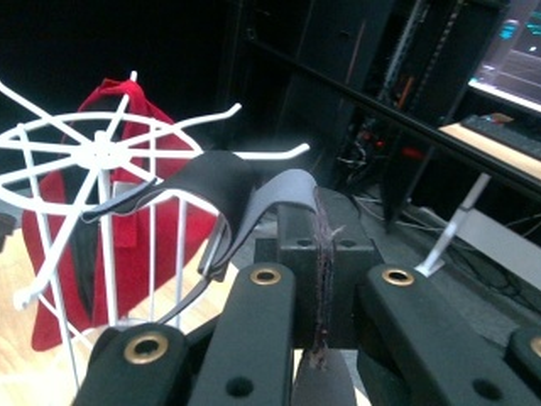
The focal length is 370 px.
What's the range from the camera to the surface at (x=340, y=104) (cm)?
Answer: 157 centimetres
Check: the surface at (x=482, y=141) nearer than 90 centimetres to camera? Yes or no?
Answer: no
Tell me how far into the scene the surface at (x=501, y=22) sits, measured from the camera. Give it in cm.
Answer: 121 centimetres
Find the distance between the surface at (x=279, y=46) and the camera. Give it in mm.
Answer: 1608 millimetres
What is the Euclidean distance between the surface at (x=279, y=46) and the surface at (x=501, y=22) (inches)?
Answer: 33 inches
